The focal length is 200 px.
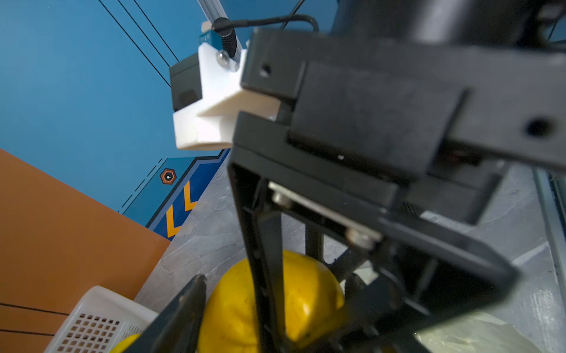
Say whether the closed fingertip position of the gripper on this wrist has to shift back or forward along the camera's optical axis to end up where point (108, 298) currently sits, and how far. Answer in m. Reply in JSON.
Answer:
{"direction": "forward", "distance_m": 0.300}

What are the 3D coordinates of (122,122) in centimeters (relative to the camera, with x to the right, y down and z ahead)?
(-37.3, -11.5, 47.9)

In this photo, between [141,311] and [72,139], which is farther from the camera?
[72,139]

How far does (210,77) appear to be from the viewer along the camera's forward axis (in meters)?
0.100

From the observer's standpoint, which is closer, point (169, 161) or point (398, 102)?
point (398, 102)

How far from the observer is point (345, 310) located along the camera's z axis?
6.3 centimetres

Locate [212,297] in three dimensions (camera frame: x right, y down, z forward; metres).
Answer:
(-0.028, 0.052, 0.088)

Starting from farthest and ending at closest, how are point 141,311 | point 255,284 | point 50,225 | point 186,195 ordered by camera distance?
point 186,195 → point 50,225 → point 141,311 → point 255,284

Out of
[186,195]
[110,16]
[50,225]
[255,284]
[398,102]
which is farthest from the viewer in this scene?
[186,195]

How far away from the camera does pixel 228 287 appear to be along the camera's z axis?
88 mm

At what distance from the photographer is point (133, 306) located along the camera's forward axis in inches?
13.83

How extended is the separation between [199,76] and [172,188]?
1.829 feet

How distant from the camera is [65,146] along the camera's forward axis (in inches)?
15.90

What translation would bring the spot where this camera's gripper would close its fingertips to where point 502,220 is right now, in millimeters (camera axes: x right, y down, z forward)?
(331, 15, 195)

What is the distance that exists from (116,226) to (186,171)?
0.708 ft

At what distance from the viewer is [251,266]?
0.221 ft

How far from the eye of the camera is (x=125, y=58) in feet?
1.559

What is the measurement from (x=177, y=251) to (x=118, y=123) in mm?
334

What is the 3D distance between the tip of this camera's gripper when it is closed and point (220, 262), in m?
0.410

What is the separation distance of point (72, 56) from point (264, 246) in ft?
1.932

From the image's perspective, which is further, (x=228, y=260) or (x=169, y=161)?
(x=169, y=161)

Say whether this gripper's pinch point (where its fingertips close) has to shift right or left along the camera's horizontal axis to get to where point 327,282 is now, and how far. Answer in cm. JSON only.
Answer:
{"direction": "right", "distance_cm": 2.1}

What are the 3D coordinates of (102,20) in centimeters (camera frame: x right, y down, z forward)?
(-38.6, -31.7, 43.6)

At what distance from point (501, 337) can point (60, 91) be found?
0.768 metres

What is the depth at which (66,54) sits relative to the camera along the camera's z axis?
39.6cm

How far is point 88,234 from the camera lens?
439mm

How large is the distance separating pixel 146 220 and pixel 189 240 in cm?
12.4
